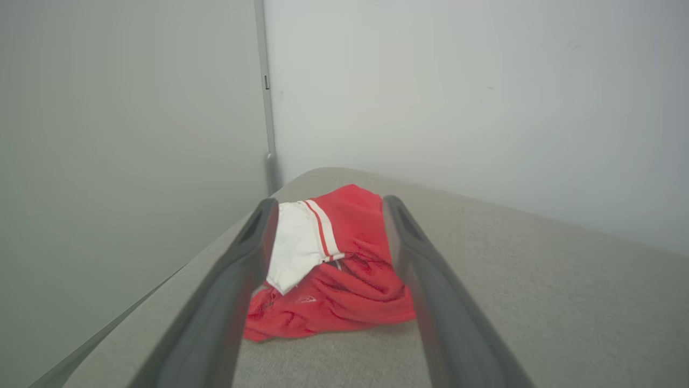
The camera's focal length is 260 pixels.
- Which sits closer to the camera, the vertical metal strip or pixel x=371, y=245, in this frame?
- pixel x=371, y=245
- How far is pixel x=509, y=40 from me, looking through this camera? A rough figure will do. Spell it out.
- nineteen inches
